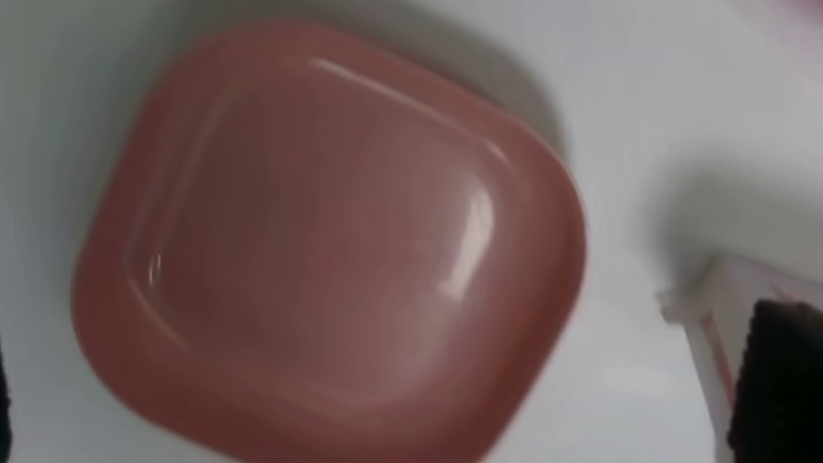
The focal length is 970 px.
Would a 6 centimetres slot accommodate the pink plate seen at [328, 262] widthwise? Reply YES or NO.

NO

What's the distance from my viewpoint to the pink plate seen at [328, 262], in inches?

About 12 inches.

